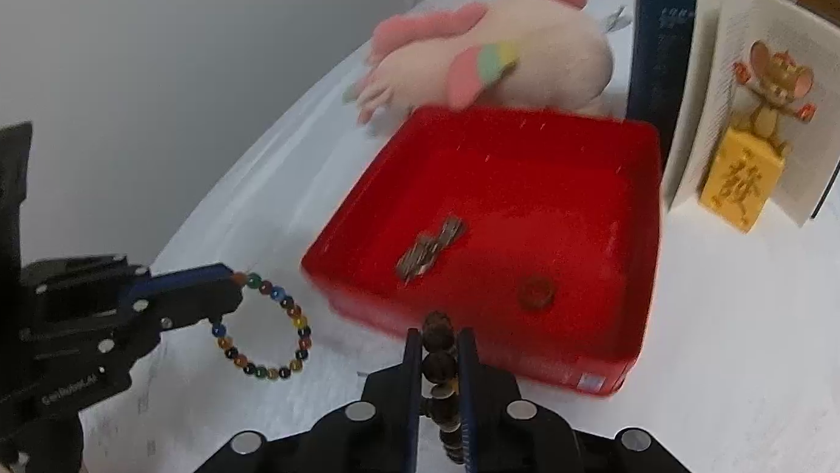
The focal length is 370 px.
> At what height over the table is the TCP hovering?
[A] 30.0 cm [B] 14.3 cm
B
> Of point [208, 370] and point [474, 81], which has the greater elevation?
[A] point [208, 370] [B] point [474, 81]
B
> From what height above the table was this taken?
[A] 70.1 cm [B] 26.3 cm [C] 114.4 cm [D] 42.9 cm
B
